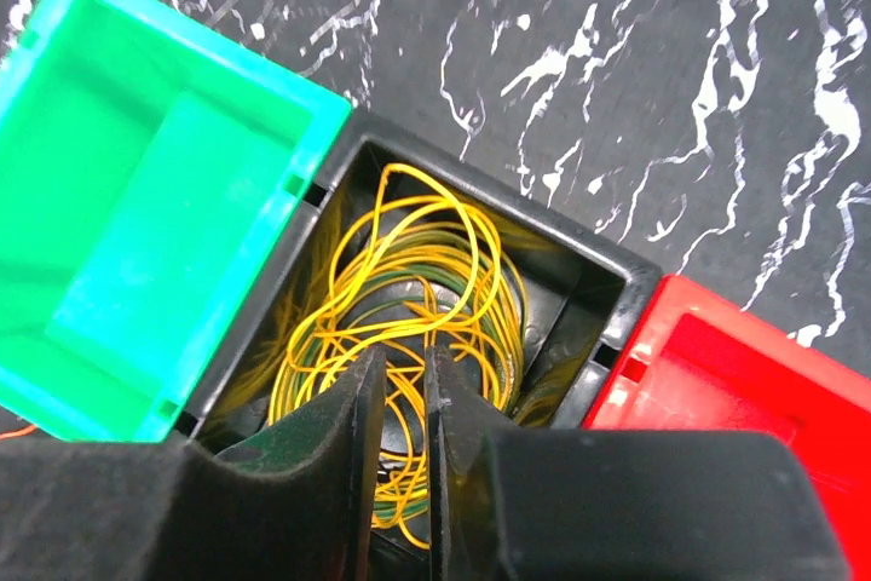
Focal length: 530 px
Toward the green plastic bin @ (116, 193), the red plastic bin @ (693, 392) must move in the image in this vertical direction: up.
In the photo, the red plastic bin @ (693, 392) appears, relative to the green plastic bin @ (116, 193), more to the right.
